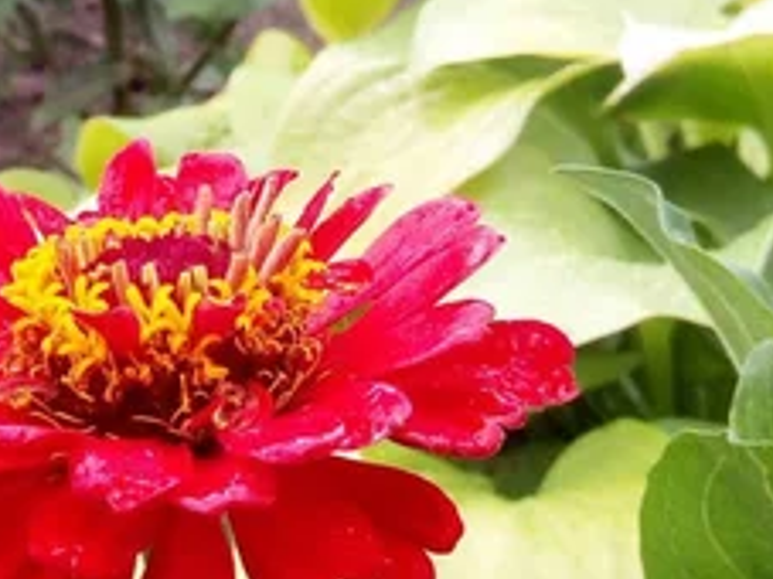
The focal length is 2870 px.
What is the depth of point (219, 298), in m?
0.323
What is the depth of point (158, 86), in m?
0.936
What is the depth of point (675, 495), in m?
0.343
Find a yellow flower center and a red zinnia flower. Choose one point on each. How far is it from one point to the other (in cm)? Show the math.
Yellow flower center: at (165, 321), depth ≈ 31.8 cm
Red zinnia flower: at (148, 403), depth ≈ 31.9 cm
Offset across the image ≈ 0.9 cm
Depth offset = 31.9 − 31.8 = 0.1 cm
Straight-line distance = √(offset across the image² + depth offset²) = √(0.9² + 0.1²) = 0.9 cm
